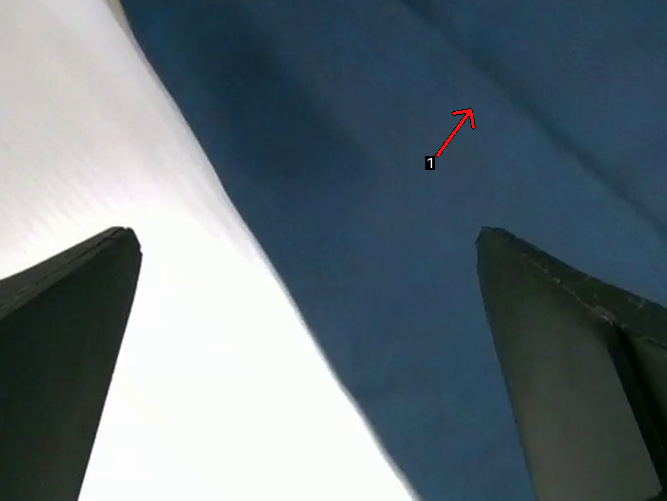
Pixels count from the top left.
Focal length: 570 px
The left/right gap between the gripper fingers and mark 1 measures 6.1cm to the right.
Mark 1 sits 22.1cm from the camera.
